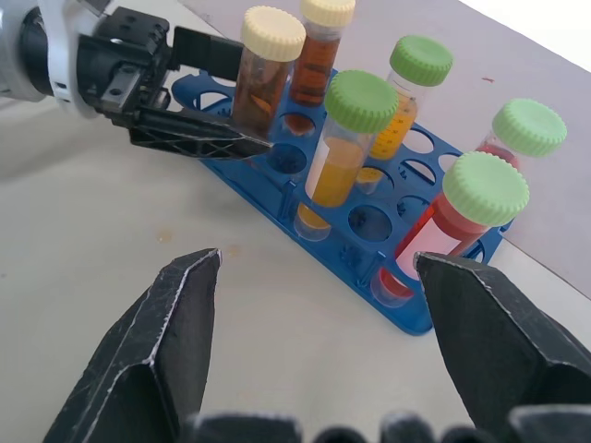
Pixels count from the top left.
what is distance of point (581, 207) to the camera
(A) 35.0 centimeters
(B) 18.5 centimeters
A
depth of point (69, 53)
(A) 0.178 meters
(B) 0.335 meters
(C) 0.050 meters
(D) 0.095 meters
A
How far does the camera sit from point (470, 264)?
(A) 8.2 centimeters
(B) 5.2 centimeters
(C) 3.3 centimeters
A
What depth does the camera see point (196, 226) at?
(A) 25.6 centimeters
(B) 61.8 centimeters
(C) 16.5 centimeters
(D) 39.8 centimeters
A
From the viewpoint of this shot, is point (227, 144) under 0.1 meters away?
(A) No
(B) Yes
A
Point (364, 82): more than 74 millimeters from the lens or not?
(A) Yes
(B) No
A
